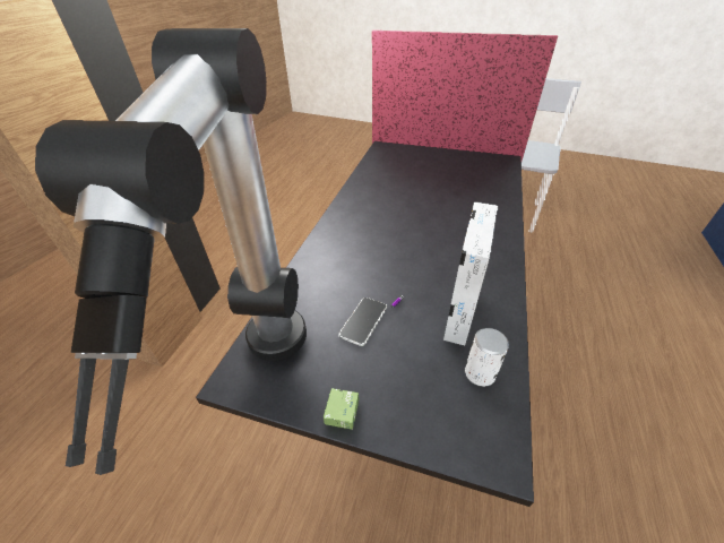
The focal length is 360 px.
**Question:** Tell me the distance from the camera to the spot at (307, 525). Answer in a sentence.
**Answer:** The distance from the camera to the spot at (307, 525) is 1251 millimeters.

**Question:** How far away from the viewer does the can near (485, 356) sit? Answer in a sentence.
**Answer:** Relative to the camera, the can near (485, 356) sits at a depth of 713 millimeters.

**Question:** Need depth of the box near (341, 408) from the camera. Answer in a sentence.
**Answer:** The camera is separated from the box near (341, 408) by 718 millimeters.

